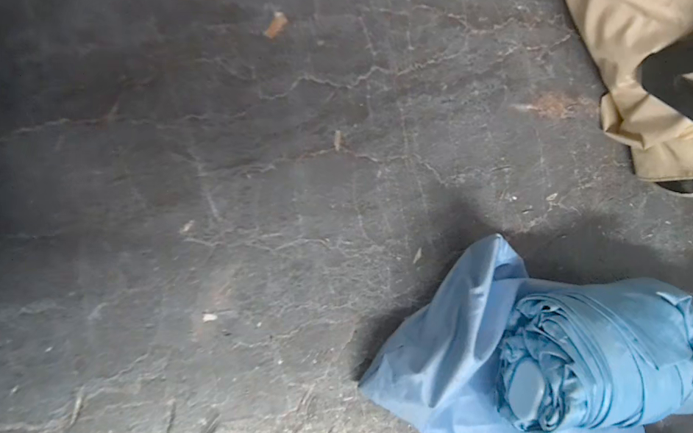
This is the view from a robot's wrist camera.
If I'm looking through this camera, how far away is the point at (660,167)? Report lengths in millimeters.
Roughly 222 millimetres
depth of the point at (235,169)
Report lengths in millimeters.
Roughly 160 millimetres
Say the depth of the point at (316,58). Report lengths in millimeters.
Roughly 168 millimetres
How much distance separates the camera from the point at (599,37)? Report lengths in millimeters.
Roughly 193 millimetres
